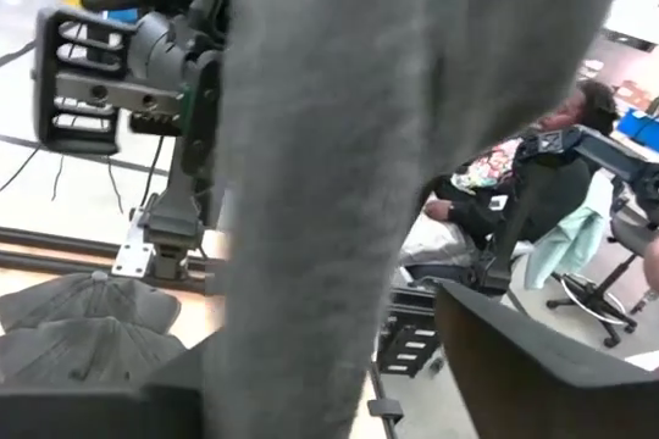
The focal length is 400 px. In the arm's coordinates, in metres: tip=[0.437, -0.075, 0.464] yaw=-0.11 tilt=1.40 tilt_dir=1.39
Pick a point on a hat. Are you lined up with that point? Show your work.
Hat: pixel (82, 294)
Spot straight below the gripper: below the image
Offset right in the image ≈ -0.194 m
Offset up in the image ≈ 0.250 m
Image right, in the arm's axes = (cos(yaw), sin(yaw)) = (cos(-0.11), sin(-0.11)) = (0.994, -0.110)
Image up, in the arm's axes = (-sin(yaw), cos(yaw)) = (0.110, 0.994)
Move = offset right × image right + offset up × image up = -0.194 × (0.994, -0.110) + 0.250 × (0.110, 0.994) = (-0.165, 0.270) m
Target = tip + move = (0.437, -0.075) + (-0.165, 0.270) = (0.272, 0.195) m
Distance to move = √((-0.165)² + 0.270²) = 0.316 m
Lined up (within 0.02 m)? 0.316 ≥ 0.02, so no
